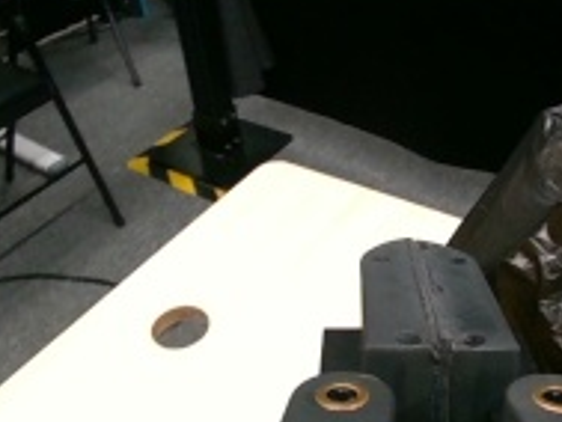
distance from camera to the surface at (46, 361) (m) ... 0.55
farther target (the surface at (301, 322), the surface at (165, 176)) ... surface at (165, 176)
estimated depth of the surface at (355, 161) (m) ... 1.69
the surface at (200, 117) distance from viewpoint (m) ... 1.83
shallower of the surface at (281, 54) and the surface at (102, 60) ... surface at (281, 54)
